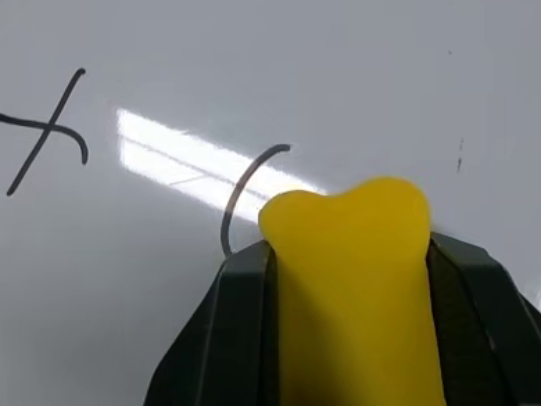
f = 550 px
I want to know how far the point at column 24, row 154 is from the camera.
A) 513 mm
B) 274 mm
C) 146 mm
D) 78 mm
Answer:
C)
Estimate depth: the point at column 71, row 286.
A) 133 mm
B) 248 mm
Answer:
A)
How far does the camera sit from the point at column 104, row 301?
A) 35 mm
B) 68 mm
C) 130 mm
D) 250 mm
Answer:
C)
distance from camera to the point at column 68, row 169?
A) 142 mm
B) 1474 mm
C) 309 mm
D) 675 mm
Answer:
A)
